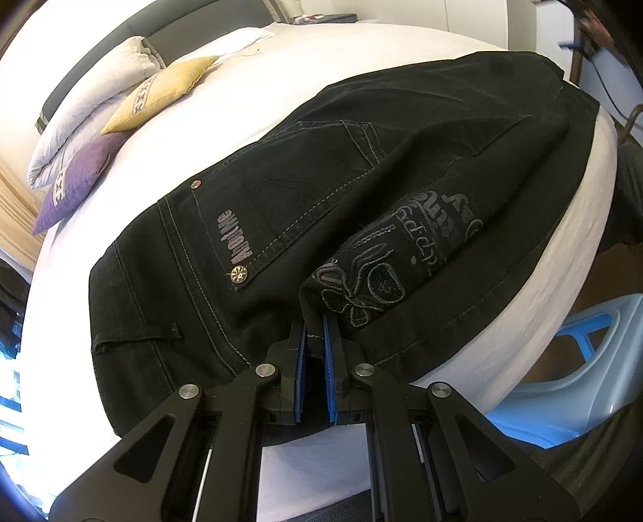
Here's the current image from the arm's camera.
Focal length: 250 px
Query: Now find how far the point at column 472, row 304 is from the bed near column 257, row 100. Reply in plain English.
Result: A straight line from the bed near column 257, row 100 to the point at column 472, row 304 would be 436 millimetres long.
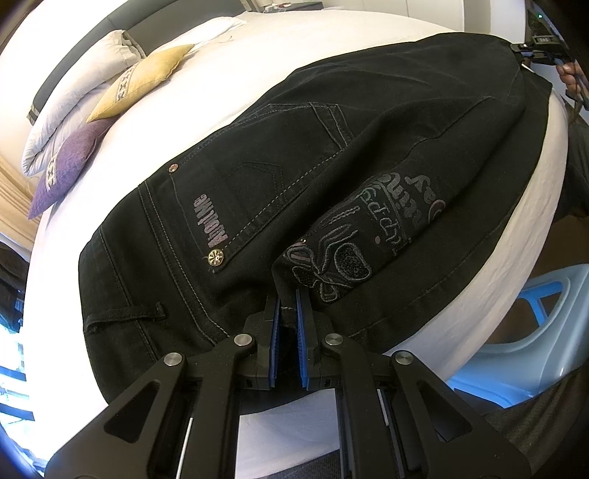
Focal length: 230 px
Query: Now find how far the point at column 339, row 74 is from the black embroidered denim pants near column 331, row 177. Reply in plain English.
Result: A straight line from the black embroidered denim pants near column 331, row 177 to the point at column 339, row 74 would be 147 millimetres long.
